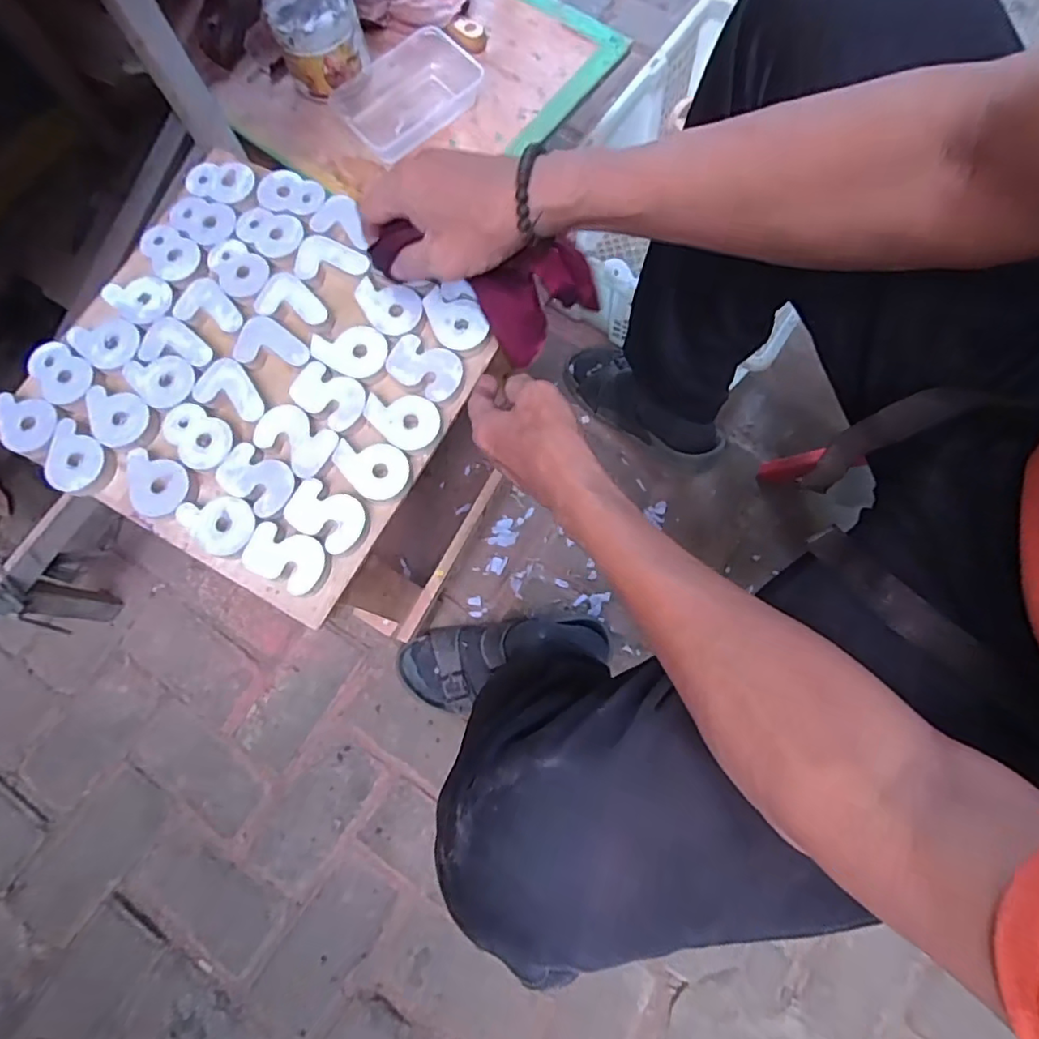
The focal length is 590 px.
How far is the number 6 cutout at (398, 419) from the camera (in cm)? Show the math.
Edges: (364, 416), (441, 416)
Real size ≈ 6.0 cm
Size in the image = 441 - 364 = 77 px
Distance = focal length × real size / size in the image = 590 × 6.0 / 77 = 46.0 cm
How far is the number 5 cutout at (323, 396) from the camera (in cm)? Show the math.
Edges: (298, 374), (361, 416)
Real size ≈ 6.0 cm
Size in the image = √((361 - 298)² + (416 - 374)²) = 76 px
Distance = focal length × real size / size in the image = 590 × 6.0 / 76 = 46.6 cm
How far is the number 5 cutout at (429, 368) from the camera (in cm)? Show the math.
Edges: (390, 350), (459, 387)
Real size ≈ 6.3 cm
Size in the image = √((459 - 390)² + (387 - 350)²) = 78 px
Distance = focal length × real size / size in the image = 590 × 6.3 / 78 = 47.7 cm
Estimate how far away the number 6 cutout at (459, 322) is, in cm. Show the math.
Edges: (437, 286), (470, 351)
Real size ≈ 6.0 cm
Size in the image = √((470 - 437)² + (351 - 286)²) = 73 px
Distance = focal length × real size / size in the image = 590 × 6.0 / 73 = 48.5 cm
